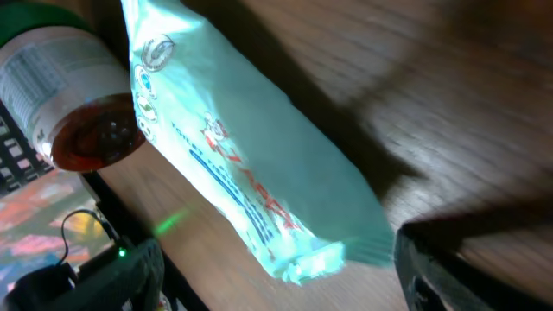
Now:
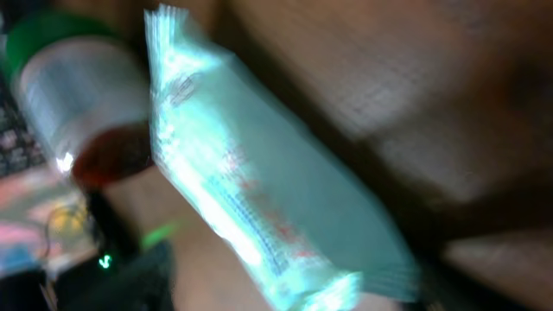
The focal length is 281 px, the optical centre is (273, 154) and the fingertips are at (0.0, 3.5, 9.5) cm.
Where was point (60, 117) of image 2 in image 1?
[31, 104]
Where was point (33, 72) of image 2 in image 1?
[1, 65]
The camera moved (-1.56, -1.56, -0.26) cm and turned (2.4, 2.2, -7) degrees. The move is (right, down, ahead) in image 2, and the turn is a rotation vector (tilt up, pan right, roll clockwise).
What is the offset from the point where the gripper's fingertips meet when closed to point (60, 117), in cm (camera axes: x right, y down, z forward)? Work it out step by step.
In image 1: (31, 104)
Lens distortion: small
Without the rotation = (31, 104) rotated by (-2.4, -2.2, 7) degrees = (21, 84)
Parallax in x = 21 - 60 = -39 px
Pixels from centre = 21 - 273 = -252 px
Depth = (focal length * move right - pixels from centre * move ahead) / parallax = (281 * (-1.56) - (-252) * (-0.26)) / (-39) = (-438.36 - 65.52) / (-39) = -503.88 / (-39) = 12.9 cm
Right of the camera = (x - centre x) * depth / focal length = (60 - 273) * 12.9 / 281 = -9.8 cm
Down from the camera = (y - centre y) * depth / focal length = (117 - 154) * 12.9 / 281 = -1.7 cm
From the fingertips = (right, down, depth) - fingertips = (-9.8, -1.7, 12.9) - (0.0, 3.5, 9.5) = (-9.8, -5.2, 3.4) cm
Between the fingers? no
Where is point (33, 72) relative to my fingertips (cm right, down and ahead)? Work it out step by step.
In image 1: (1, 65)
Lens distortion: small
Without the rotation = (1, 65) rotated by (-2.4, -2.2, 7) degrees = (-4, 41)
Parallax in x = -4 - 33 = -37 px
Pixels from centre = -4 - 273 = -277 px
Depth = (focal length * move right - pixels from centre * move ahead) / parallax = (281 * (-1.56) - (-277) * (-0.26)) / (-37) = (-438.36 - 72.02) / (-37) = -510.38 / (-37) = 13.8 cm
Right of the camera: about -12.0 cm
Down from the camera: about -4.1 cm
From the fingertips = (right, down, depth) - fingertips = (-12.0, -4.1, 13.8) - (0.0, 3.5, 9.5) = (-12.0, -7.6, 4.3) cm
Between the fingers? no
